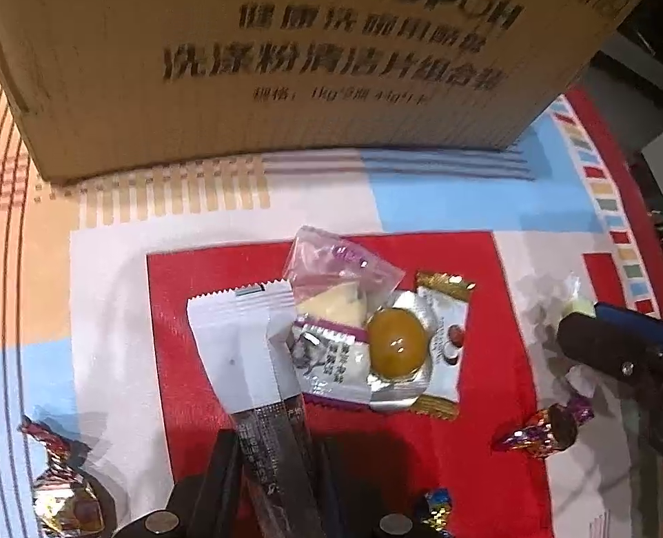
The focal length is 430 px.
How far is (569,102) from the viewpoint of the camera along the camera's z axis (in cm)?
29.5

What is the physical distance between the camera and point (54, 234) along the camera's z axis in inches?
5.53

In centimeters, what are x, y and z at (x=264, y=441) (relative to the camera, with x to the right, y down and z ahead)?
(-1.8, 4.6, 10.6)

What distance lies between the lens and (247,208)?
0.168m

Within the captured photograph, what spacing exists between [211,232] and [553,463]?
184mm

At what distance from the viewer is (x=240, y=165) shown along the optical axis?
17.5 centimetres

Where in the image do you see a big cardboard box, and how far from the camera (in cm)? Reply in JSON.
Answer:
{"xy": [284, 7], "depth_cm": 10.8}

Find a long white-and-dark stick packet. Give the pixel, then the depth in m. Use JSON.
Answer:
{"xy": [263, 393], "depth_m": 0.110}

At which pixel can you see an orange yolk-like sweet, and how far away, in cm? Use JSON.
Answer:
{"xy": [398, 342], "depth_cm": 14.8}

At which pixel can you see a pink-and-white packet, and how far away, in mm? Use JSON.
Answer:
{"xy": [332, 276], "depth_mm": 153}

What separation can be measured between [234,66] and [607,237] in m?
0.246

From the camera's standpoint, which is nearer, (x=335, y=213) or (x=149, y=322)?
(x=149, y=322)

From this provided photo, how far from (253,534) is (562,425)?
0.135 meters

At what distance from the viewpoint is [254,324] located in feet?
0.377

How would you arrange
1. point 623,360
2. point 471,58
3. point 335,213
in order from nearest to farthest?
point 623,360 < point 471,58 < point 335,213

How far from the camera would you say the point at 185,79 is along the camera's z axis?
0.122 metres

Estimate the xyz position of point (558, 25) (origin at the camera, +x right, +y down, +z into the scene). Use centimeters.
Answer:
(9.2, -10.0, 13.1)

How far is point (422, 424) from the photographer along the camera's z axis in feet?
0.505

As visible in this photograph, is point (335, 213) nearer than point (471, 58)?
No

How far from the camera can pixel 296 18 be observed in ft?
0.372

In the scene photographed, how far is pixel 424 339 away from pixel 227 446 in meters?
0.084
